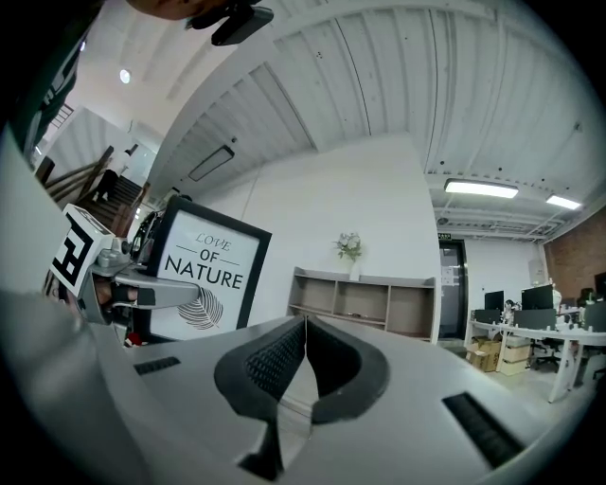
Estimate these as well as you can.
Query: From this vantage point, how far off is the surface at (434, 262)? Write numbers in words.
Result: Thirty inches.
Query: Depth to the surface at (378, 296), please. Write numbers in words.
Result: Thirty-four inches.
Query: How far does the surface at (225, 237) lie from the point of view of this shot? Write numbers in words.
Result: Seven inches.
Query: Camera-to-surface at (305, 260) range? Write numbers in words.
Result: Forty-seven inches.
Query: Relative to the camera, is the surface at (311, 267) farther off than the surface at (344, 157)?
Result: Nope.
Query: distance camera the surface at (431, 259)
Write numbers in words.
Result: Thirty-one inches.
